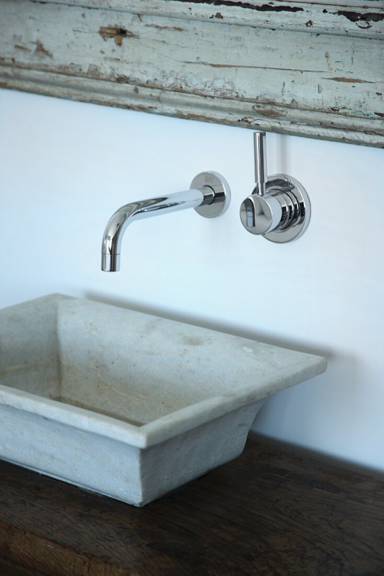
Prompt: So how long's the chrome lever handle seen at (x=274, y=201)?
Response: Around 11.3 cm

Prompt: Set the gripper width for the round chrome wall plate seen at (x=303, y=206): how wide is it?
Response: Around 6.8 cm

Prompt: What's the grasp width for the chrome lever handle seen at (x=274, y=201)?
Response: Around 6.9 cm

